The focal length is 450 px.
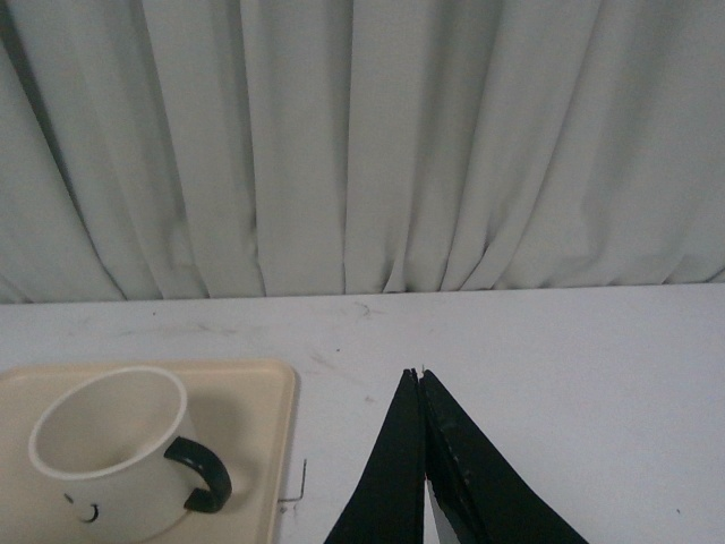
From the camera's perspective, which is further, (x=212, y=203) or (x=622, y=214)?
(x=622, y=214)

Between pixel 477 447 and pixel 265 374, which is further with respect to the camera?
pixel 265 374

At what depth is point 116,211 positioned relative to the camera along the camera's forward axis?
480 millimetres

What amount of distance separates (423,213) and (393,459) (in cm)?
43.9

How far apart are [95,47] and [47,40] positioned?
2.18 inches

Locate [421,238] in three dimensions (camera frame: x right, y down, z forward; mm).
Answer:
(67, -44, 516)

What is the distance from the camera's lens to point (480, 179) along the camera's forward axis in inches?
18.07

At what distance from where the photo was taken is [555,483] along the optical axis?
14.20 inches

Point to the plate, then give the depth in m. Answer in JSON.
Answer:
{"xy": [255, 391], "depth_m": 0.440}

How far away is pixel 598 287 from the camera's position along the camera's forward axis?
0.593 metres

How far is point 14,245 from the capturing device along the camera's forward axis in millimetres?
497

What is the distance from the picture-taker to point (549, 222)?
0.508 m

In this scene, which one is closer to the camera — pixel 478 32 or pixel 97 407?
pixel 97 407

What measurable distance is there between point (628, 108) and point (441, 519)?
19.04 inches

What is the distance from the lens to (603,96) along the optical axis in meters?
0.427

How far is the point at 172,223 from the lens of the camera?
1.618 ft

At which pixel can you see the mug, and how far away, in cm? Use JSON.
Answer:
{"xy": [114, 452], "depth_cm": 36.6}

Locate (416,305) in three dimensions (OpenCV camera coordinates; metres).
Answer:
(0.066, 0.035, 0.562)

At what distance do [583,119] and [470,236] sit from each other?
0.160m
